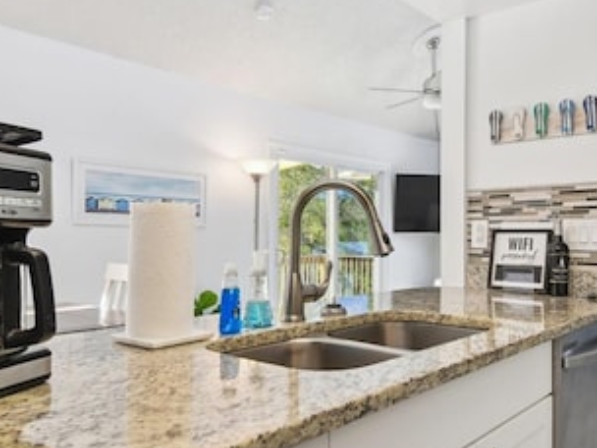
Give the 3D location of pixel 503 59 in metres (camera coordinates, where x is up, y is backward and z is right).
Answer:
(0.72, -2.41, 0.91)

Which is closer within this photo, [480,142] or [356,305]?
[356,305]

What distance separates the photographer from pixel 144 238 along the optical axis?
1.25m

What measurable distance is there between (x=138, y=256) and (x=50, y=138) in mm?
3031

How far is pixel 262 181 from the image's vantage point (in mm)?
5216

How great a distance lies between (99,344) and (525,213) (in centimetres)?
176

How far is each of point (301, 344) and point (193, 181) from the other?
3400mm

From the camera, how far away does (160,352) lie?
1.23 m

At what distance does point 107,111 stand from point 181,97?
0.65 meters

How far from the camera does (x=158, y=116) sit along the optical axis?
4.57 m

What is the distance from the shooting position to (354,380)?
0.96 metres

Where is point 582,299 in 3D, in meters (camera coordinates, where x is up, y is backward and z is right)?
(-0.29, -2.05, 1.10)

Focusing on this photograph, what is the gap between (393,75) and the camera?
5.36 m

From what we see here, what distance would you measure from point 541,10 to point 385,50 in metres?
2.74

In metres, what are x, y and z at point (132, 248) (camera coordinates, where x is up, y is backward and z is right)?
(-0.05, -1.26, -0.35)

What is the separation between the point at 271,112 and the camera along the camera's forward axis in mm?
5365

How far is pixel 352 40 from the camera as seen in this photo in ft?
15.4

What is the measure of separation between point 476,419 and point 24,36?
3819mm

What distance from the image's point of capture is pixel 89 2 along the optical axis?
12.4ft

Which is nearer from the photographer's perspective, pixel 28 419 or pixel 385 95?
pixel 28 419

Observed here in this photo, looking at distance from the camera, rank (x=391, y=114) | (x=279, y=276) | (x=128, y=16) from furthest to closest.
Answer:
(x=391, y=114) > (x=279, y=276) > (x=128, y=16)

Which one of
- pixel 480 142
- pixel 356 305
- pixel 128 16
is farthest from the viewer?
pixel 128 16

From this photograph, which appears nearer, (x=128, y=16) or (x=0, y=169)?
(x=0, y=169)
